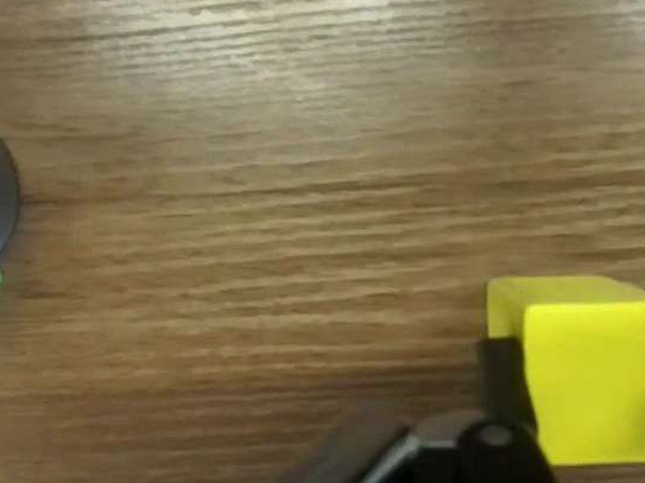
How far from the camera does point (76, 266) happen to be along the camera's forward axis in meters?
0.231

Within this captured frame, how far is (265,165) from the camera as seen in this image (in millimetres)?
225

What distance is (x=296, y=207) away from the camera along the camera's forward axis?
22.5 cm

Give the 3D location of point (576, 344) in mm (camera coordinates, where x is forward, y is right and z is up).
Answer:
(154, 46, -19)

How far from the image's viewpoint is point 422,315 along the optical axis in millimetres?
223

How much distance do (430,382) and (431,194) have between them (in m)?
0.049

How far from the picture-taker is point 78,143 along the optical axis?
22.9cm

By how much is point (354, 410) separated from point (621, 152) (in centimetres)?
9.6

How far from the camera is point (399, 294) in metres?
0.224

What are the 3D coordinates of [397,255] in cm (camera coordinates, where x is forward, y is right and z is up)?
(22.3, 1.9, -0.4)

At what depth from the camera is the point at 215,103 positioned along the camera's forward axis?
0.738 feet

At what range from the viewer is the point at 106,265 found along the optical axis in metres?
0.230

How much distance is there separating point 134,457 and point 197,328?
38 mm

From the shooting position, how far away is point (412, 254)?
223mm

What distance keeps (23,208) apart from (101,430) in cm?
5.9

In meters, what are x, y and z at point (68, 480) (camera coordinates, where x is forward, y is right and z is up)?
(0.235, -0.065, -0.062)

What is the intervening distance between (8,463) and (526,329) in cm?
14.8
